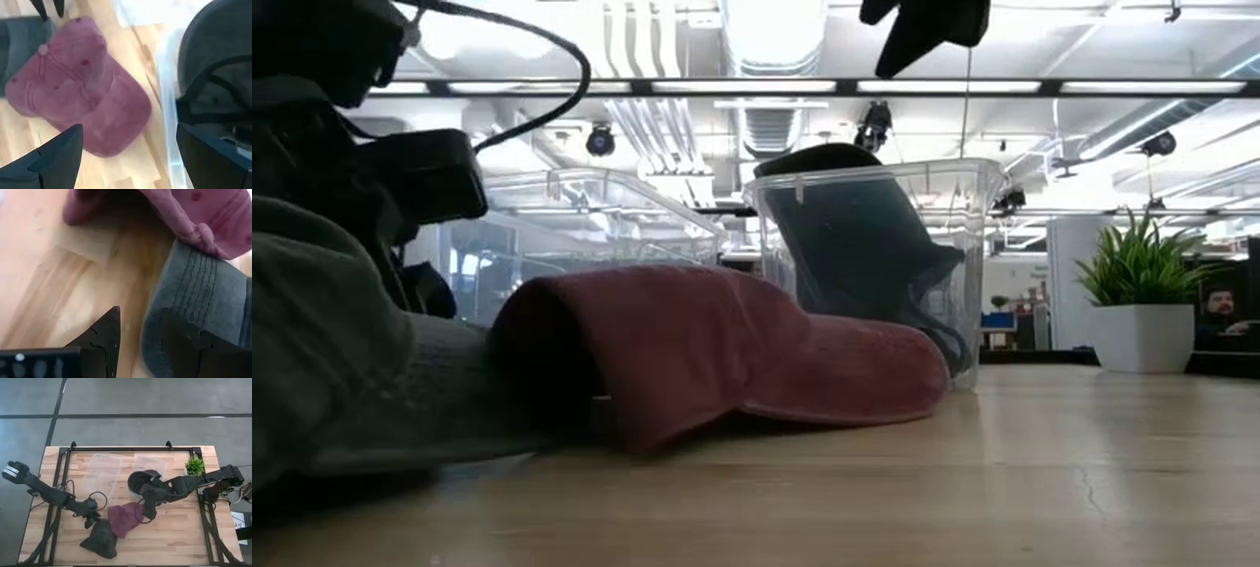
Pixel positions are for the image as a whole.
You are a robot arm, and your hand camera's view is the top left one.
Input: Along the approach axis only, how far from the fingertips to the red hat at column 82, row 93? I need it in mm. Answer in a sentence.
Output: Along where the gripper points, the separation between its tips and the red hat at column 82, row 93 is 188 mm.
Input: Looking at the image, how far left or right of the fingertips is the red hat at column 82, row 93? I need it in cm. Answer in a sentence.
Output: Relative to the jaws, the side-to-side position of the red hat at column 82, row 93 is 6.5 cm left.
